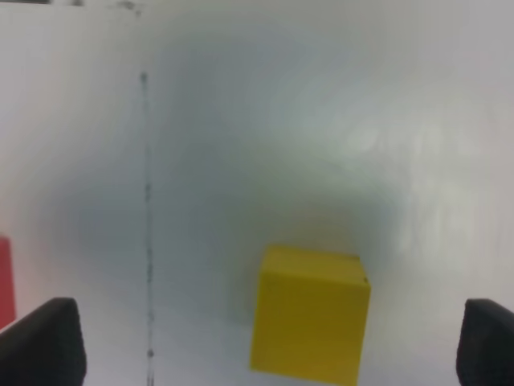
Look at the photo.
Figure out the distance from the fingertips to the yellow cube. I need it in centimeters. Answer in a sentence. That's about 6.9 cm.
